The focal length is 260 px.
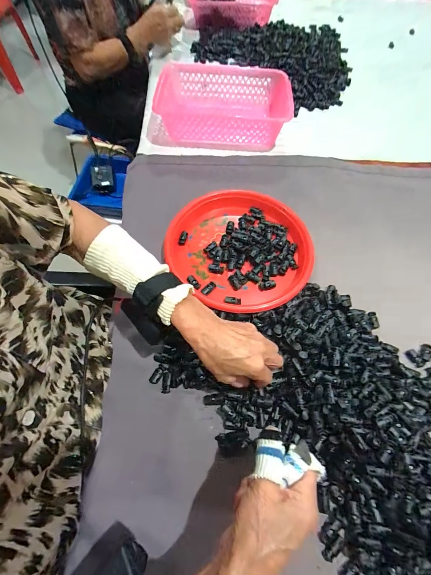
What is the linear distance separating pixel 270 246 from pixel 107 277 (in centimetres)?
28.6

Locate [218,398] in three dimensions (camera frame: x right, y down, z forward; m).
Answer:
(0.004, 0.154, 0.364)

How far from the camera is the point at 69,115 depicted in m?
0.981

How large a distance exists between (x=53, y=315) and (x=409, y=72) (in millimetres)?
1277

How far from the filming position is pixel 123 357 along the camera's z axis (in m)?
0.390

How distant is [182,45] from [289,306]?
3.261 feet

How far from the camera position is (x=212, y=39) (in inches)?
33.33

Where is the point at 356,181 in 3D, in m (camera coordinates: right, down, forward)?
(0.324, -0.245, 0.604)

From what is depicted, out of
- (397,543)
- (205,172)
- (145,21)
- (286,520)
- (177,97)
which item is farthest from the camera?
(145,21)

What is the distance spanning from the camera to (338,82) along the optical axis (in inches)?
30.13

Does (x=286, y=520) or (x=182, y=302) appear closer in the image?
(x=286, y=520)

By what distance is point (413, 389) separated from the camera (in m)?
0.379

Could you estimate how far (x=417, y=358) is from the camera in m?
0.399

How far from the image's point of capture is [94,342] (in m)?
0.379

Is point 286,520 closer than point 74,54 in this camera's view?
Yes

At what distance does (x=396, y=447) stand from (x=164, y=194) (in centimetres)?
60.2

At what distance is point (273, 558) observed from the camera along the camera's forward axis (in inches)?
7.90

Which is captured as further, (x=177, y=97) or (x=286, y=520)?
(x=177, y=97)

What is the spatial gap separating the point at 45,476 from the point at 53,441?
0.031 metres

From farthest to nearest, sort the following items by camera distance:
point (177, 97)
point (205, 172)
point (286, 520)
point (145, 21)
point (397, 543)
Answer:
point (145, 21) → point (177, 97) → point (205, 172) → point (397, 543) → point (286, 520)

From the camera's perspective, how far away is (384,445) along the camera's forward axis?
31.3 cm

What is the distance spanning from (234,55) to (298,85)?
0.907ft

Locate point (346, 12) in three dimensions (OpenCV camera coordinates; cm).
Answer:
(48.7, -102.3, 97.9)
